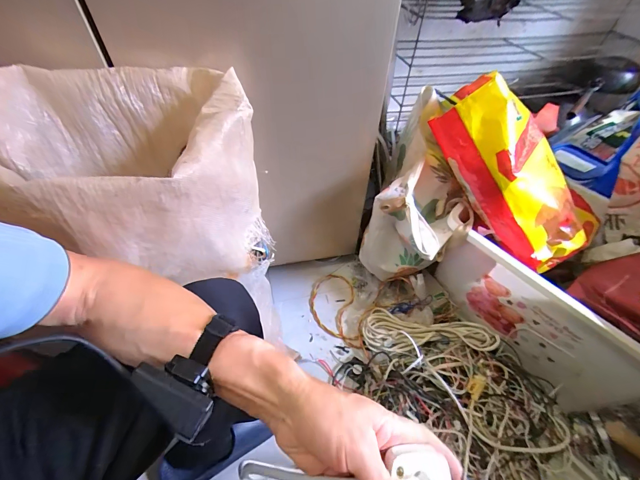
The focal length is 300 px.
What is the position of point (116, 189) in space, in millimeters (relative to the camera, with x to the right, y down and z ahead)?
(-196, -49, 291)

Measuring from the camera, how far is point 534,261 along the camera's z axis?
64.1 centimetres

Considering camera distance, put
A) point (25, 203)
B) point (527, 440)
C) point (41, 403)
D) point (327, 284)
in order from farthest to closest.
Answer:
point (327, 284) → point (527, 440) → point (41, 403) → point (25, 203)

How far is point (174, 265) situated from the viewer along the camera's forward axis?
1.342 ft

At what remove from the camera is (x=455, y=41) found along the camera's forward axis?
127.0cm

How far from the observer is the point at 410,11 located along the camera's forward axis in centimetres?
97.9

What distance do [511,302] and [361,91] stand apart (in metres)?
0.55

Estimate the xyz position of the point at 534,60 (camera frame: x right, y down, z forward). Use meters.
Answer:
(0.955, -0.798, 1.340)

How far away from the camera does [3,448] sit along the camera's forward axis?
301 millimetres

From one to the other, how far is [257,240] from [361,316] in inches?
16.81

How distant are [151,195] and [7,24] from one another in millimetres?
387

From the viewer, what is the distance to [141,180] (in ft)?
0.97

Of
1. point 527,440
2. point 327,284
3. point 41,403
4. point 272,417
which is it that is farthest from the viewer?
point 327,284

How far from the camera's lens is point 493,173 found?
1.981ft

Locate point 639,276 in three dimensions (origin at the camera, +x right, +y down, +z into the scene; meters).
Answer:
(0.606, 0.070, 0.572)

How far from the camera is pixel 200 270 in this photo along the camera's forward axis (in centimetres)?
44.3

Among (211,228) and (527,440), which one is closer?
(211,228)

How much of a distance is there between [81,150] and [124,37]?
183 mm

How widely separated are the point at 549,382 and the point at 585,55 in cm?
170.8

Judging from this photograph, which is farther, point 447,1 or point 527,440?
point 447,1

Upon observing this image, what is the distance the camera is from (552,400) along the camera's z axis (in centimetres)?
68.6

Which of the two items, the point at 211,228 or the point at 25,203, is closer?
the point at 25,203

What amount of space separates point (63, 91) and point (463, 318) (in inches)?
35.00
